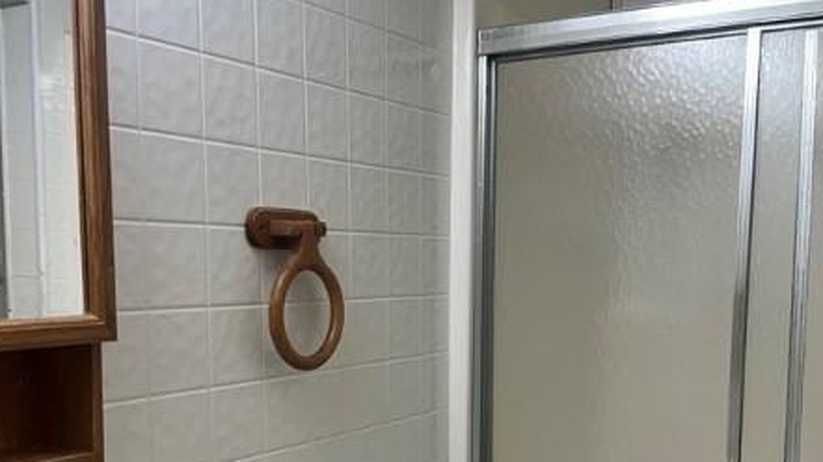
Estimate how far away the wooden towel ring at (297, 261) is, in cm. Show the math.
Edges: (278, 207), (319, 369)
Real span ≈ 26.5 cm
Span in pixels = √((319 - 278)² + (369 - 207)²) = 167 px
Focal length ≈ 1010 px
Depth = focal length · real span / span in pixels = 1010 · 26.5 / 167 = 160.3 cm
